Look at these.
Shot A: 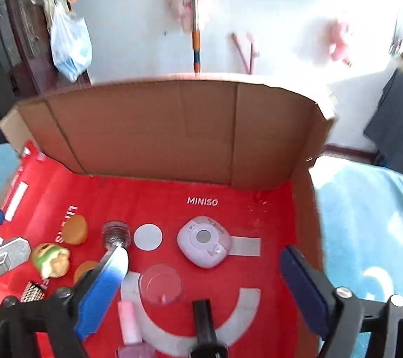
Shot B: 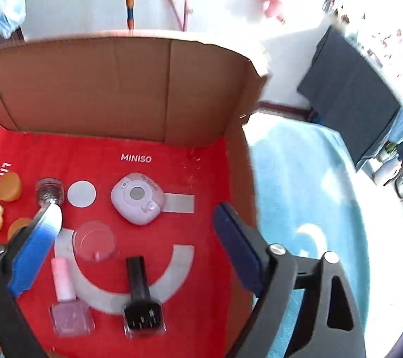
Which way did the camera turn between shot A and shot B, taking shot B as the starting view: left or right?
Left
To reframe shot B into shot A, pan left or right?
Left
